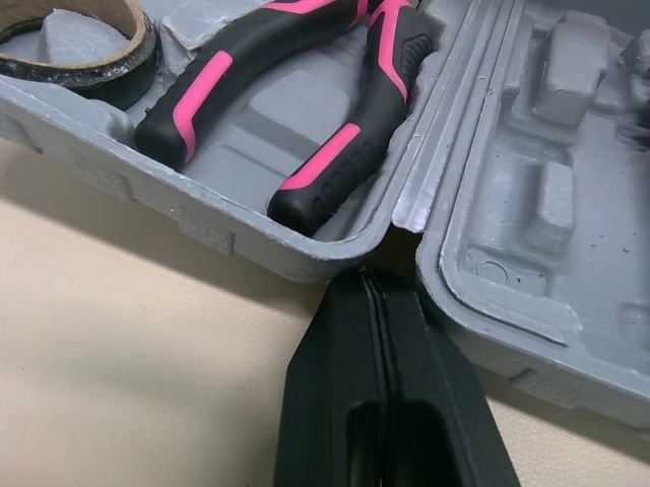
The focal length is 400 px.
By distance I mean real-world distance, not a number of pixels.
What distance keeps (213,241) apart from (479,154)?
68mm

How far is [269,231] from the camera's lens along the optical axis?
0.258ft

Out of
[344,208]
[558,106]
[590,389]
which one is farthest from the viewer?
[558,106]

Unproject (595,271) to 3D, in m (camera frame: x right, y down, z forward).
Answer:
(0.069, 0.007, 0.104)

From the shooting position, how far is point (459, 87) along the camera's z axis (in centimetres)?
11.5

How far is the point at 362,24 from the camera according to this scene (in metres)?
0.14

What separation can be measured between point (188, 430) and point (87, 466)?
0.02 meters

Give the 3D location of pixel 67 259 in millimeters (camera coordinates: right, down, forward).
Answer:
(-65, 4, 95)

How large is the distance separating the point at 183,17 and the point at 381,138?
0.221 feet

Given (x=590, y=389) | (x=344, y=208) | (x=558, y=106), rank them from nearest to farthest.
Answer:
(x=590, y=389) < (x=344, y=208) < (x=558, y=106)

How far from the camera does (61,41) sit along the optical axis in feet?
0.32

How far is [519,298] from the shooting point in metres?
0.07

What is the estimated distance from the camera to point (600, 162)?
0.13 metres

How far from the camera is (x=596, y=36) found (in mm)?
145

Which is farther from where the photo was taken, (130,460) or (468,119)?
(468,119)

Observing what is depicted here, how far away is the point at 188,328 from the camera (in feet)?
0.29

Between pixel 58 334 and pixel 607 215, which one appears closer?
pixel 58 334

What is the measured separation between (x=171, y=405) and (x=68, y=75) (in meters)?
0.08

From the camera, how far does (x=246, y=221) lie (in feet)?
0.26

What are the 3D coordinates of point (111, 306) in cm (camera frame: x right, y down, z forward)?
(-5.1, 1.4, 9.0)

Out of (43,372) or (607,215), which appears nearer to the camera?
(43,372)

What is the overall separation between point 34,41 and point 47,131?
0.160 feet

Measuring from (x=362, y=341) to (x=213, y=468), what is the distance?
0.04 meters
